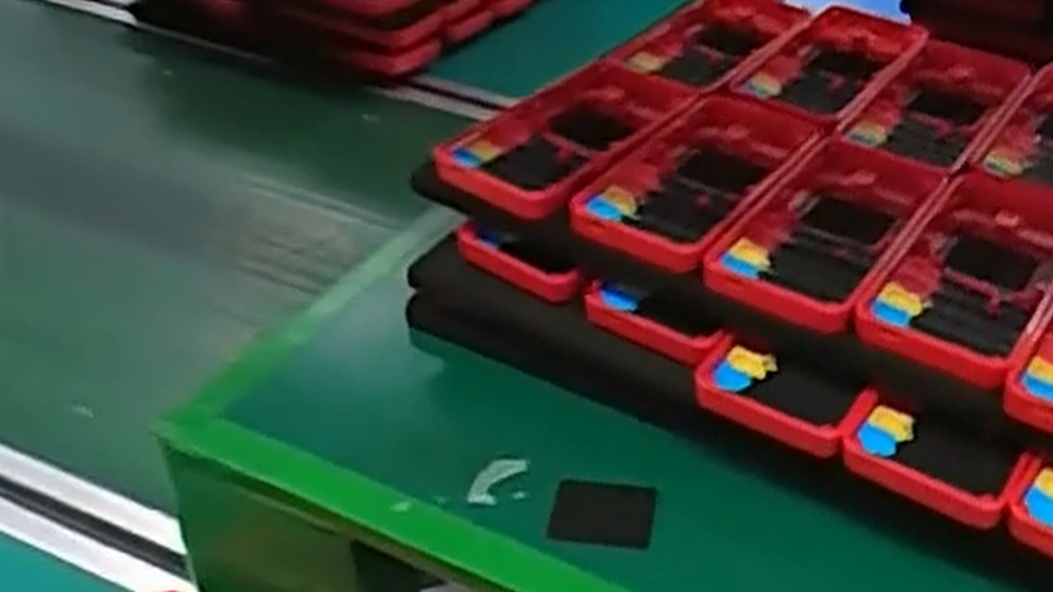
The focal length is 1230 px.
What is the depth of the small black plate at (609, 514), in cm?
46.6
